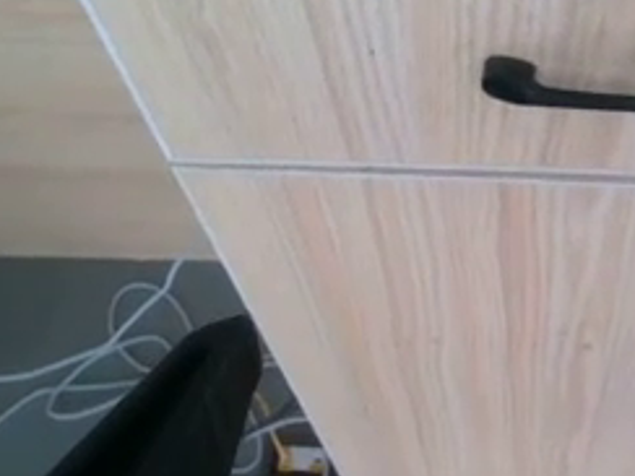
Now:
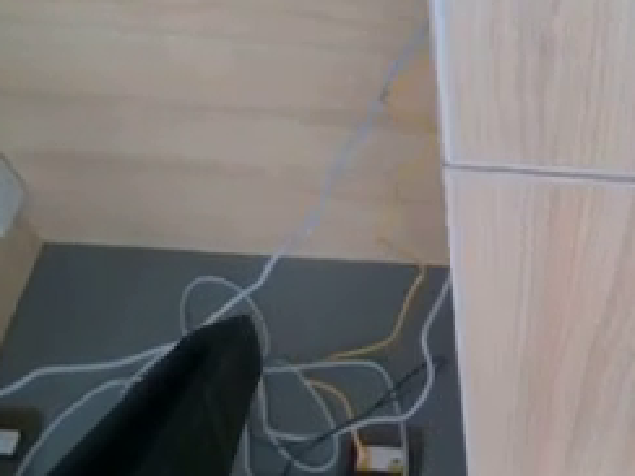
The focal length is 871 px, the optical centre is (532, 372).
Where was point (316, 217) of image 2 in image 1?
hidden
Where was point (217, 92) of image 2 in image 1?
[112, 102]
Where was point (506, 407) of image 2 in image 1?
[340, 400]
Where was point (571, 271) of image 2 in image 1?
[338, 263]
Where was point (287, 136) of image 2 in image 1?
hidden
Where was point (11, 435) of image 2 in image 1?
out of view
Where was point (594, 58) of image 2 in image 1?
[259, 49]
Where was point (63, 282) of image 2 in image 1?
out of view
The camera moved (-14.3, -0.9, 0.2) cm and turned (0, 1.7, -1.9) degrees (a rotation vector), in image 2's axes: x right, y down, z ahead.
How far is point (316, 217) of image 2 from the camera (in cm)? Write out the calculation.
Match in image 1: hidden, so can't triangulate
Depth ≈ 114.3 cm
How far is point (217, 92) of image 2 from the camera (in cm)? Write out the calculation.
Match in image 1: (112, 102)
Lens distortion: small
With the camera's turn undone = (112, 102) rotated by (0, -1.7, 1.9) degrees = (89, 84)
Disparity in x = 89 - 217 = -128 px
Pixels from centre = 89 - 532 = -443 px
Depth = (focal length * move right - pixels from centre * move ahead) / disparity = (871 * (-14.3) - (-443) * 0.2) / (-128) = (-12455.3 - (-88.6)) / (-128) = -12366.7 / (-128) = 96.6 cm
